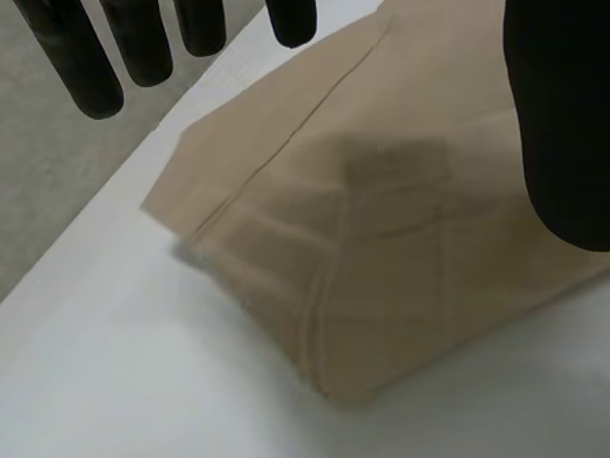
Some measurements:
Given 20 centimeters, is the point at column 37, row 412 nearer the camera than that? (yes/no) no
Given 97 centimeters, is the point at column 21, row 81 nearer the camera than that? (yes/no) yes
Given 15 centimeters, is the point at column 12, row 450 nearer the camera than that? (yes/no) no
Given 130 centimeters, is the point at column 44, row 267 nearer the camera than that? (yes/no) yes
Given 120 centimeters, is the point at column 2, row 270 nearer the camera than that? (yes/no) yes
Given 90 centimeters, is the point at column 44, row 341 nearer the camera than that? (yes/no) yes
